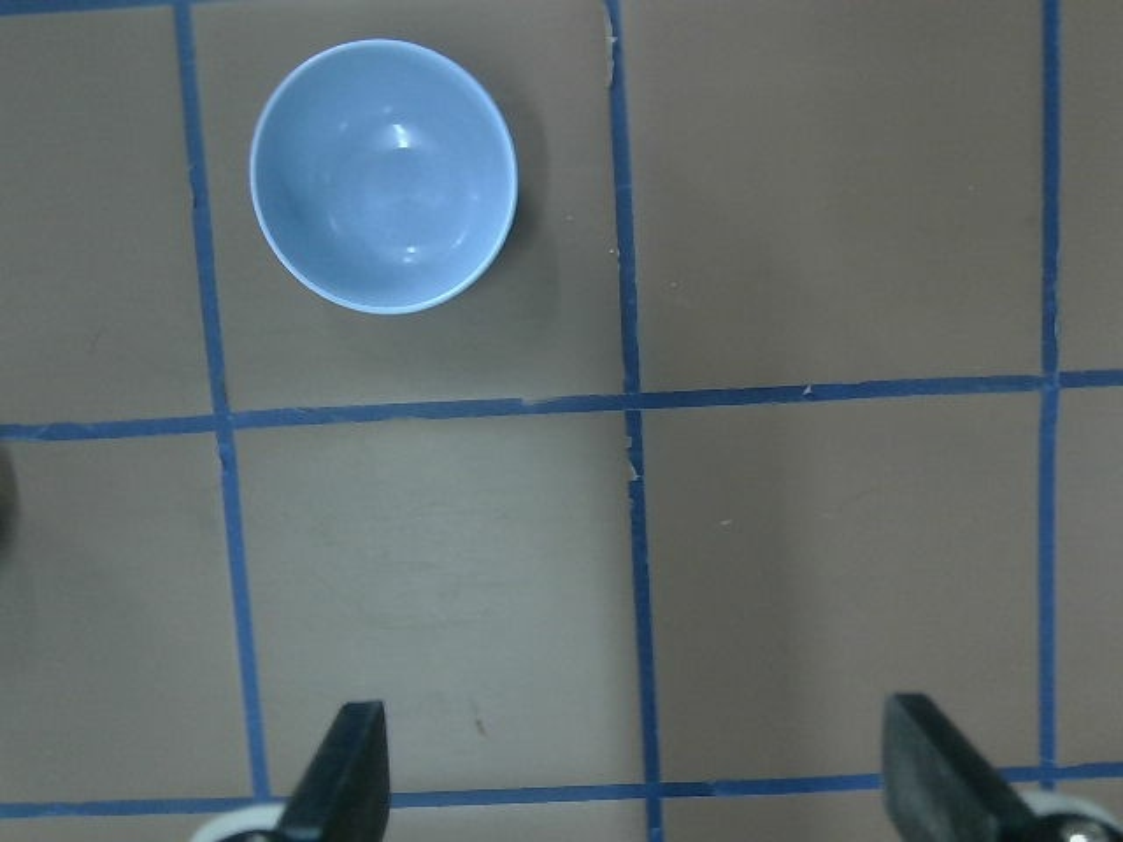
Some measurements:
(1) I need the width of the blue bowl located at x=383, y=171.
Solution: 134 mm
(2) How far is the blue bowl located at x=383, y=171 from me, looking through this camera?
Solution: About 453 mm.
